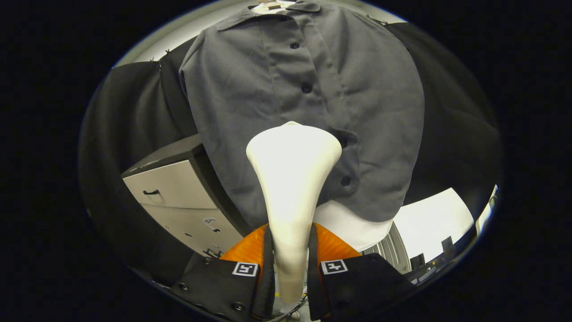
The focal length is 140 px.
Say how far the grey shirt at column 304, row 102 is from the garment steamer at column 292, row 179. In meters, please.

about 0.140 m

Distance from the point at column 275, row 189 to the point at column 217, row 209 in meters?

about 0.241 m

please estimate depth for the grey shirt at column 304, row 102
In meters, please.

about 0.197 m

Need depth of the grey drawer cabinet at column 178, row 201 from the camera. In meters, please.

about 0.282 m

Check whether the distance from the camera to the point at column 275, row 189 exceeds 0.055 m.

yes

Tell me the distance from the viewpoint to the garment steamer at column 292, row 179. In meters, please.

about 0.128 m

